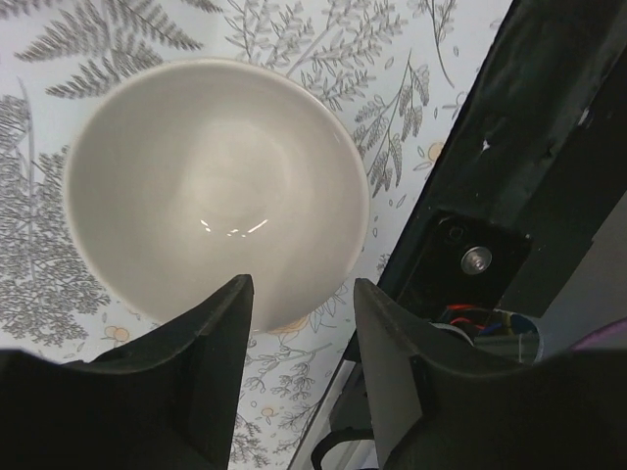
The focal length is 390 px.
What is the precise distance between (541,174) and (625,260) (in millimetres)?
101

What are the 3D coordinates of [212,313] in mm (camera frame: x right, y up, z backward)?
(-25, -20, -103)

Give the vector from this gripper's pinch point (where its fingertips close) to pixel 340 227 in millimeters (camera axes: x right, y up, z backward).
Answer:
(17, 23, -21)

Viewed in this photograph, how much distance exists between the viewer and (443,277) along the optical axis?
0.25 metres

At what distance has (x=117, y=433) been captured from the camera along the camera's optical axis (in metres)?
0.05

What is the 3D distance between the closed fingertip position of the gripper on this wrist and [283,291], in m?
0.04

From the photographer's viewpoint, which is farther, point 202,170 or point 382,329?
point 202,170

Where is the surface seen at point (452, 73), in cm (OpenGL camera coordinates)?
(7.4, 8.3, -19.3)

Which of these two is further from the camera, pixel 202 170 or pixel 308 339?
pixel 308 339

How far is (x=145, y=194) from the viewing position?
176 mm

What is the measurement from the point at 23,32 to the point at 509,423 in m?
0.23

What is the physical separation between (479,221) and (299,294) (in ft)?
0.42

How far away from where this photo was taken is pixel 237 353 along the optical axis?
4.85 inches

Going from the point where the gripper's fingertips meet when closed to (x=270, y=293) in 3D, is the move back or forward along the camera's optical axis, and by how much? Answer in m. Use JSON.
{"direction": "forward", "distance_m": 0.042}

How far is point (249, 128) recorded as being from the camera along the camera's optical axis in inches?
7.47

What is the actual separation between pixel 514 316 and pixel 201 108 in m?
0.25

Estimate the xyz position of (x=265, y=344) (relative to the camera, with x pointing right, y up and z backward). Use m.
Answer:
(-0.028, -0.072, -0.262)

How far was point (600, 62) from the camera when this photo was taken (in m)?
0.20

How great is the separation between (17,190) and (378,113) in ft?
0.64

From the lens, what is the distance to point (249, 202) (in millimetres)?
209

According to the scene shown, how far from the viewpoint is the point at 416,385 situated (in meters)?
0.07

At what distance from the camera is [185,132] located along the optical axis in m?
0.18

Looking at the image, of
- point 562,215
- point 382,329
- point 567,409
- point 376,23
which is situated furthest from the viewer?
point 562,215

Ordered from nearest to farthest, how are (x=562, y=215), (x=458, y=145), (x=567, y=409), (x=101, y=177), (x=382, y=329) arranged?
(x=567, y=409), (x=382, y=329), (x=101, y=177), (x=458, y=145), (x=562, y=215)

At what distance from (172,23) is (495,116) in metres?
0.17

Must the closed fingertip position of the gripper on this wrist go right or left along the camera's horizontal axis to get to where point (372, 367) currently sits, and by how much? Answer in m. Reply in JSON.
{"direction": "right", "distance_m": 0.021}
